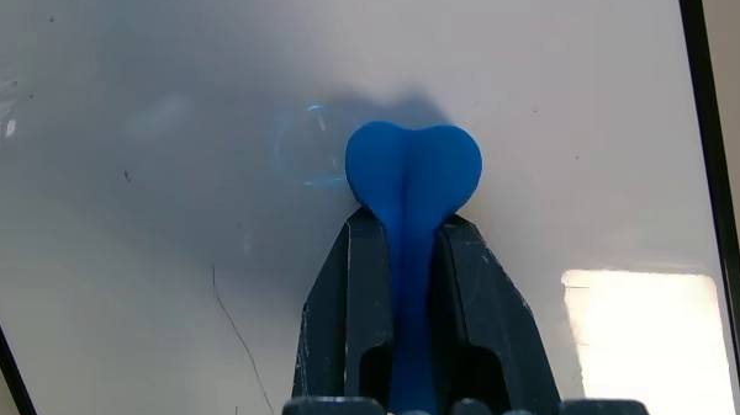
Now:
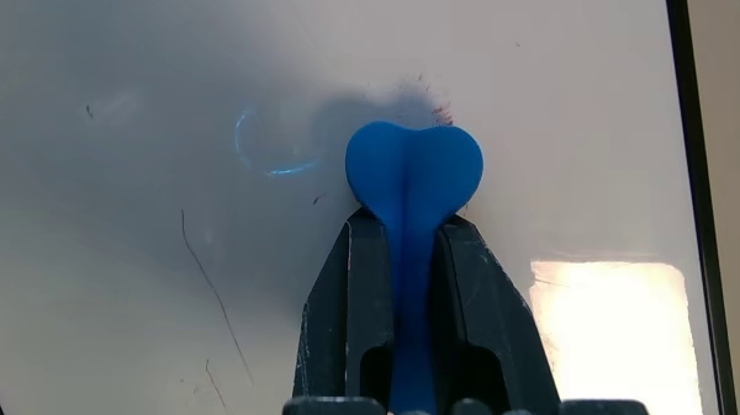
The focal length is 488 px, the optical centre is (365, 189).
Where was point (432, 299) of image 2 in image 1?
on the gripper
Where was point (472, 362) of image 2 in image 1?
on the gripper
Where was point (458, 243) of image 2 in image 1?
on the gripper
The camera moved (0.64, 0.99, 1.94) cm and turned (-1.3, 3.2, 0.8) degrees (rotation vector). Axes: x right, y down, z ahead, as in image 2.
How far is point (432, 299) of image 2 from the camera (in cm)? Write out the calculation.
Match in image 1: it moves with the camera, so can't triangulate
Estimated depth ~ 10.3 cm
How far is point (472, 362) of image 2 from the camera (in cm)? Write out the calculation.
Match in image 1: it moves with the camera, so can't triangulate
Estimated depth ~ 7.9 cm
